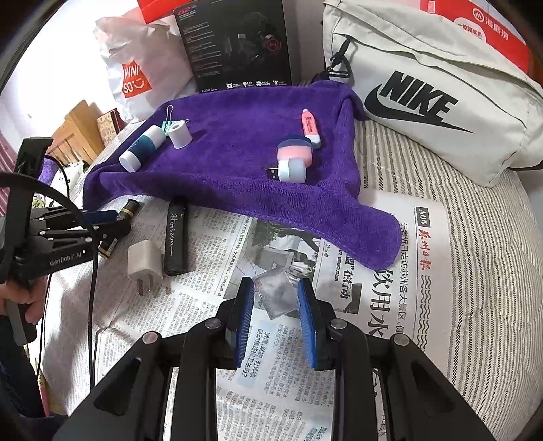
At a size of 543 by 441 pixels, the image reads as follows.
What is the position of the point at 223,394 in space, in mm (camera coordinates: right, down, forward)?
(-34, 105, 101)

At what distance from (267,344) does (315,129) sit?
21.8 centimetres

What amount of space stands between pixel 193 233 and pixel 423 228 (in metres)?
0.20

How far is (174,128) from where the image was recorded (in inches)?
9.66

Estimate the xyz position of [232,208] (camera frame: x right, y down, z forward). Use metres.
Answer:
(-0.037, -0.020, 0.178)

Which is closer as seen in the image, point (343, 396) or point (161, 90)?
point (343, 396)

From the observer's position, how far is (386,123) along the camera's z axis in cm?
22.7

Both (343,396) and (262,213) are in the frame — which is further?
(262,213)

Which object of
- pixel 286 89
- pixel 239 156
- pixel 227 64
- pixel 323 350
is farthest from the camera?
pixel 227 64

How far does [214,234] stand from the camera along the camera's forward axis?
17.7 centimetres

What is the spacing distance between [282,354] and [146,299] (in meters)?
0.12

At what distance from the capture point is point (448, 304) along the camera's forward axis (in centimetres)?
11.2

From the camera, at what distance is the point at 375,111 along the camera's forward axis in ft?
0.73

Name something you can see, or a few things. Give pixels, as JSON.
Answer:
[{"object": "small clear plastic box", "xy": [277, 296]}]

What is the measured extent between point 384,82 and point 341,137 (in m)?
0.11

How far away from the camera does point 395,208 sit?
16.1 centimetres

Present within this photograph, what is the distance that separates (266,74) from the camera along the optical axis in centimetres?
31.0

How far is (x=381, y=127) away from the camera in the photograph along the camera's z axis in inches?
9.44
